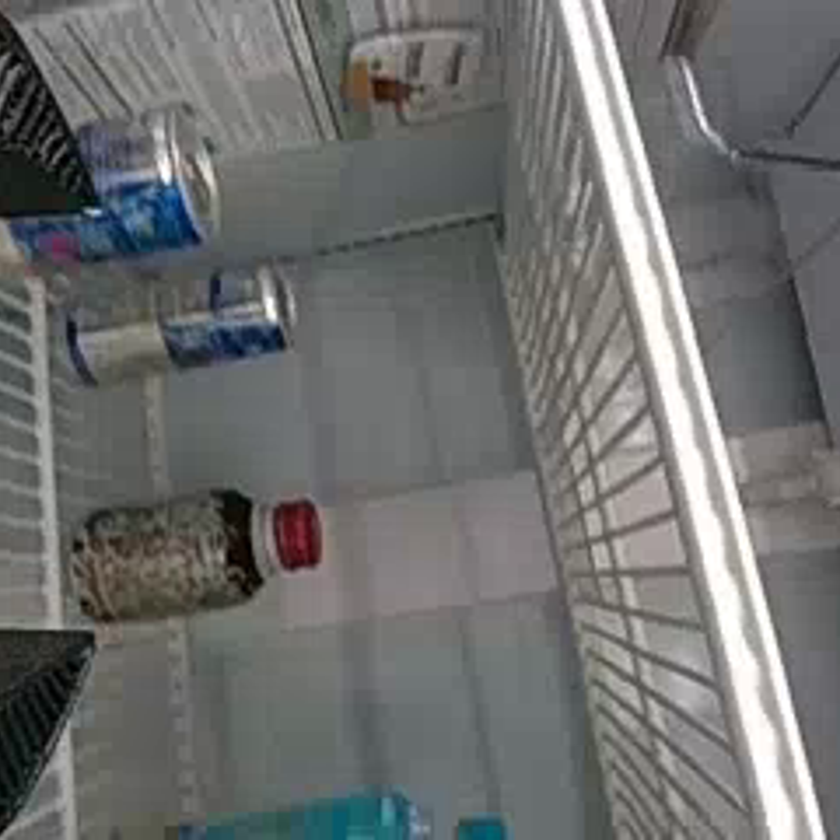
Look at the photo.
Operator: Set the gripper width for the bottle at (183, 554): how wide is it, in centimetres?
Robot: roughly 5.9 centimetres
